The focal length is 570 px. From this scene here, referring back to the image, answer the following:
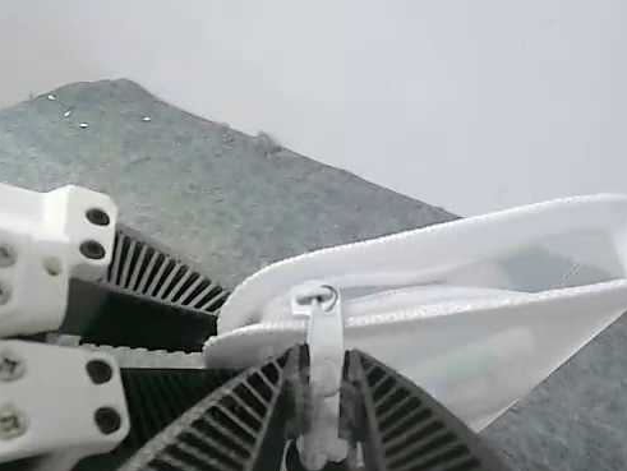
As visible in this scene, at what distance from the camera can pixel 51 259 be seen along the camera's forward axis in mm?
133

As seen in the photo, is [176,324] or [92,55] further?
[92,55]

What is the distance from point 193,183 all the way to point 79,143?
131 mm

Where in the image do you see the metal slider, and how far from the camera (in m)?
(314, 299), 0.141 m

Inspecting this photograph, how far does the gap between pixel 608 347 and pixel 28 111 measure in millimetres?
586

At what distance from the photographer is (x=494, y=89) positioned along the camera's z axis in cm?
45.7

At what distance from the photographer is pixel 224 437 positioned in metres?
0.098

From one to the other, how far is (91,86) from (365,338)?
0.628 meters

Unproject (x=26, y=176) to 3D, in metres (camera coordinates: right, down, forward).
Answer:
(-0.248, -0.051, 0.523)

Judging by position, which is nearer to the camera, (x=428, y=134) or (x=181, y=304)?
(x=181, y=304)

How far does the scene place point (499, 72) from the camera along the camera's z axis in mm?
449

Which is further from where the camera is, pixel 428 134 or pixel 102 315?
pixel 428 134

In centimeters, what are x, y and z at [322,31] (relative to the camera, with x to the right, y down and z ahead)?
(0.8, -18.4, 52.2)

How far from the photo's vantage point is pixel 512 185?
0.487m

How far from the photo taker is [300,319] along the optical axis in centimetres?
14.1

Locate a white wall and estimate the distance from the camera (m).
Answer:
[358,52], 0.512 m

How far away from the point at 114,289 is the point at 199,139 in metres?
0.462

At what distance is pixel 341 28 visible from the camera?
20.12 inches

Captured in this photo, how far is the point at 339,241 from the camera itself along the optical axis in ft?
1.537
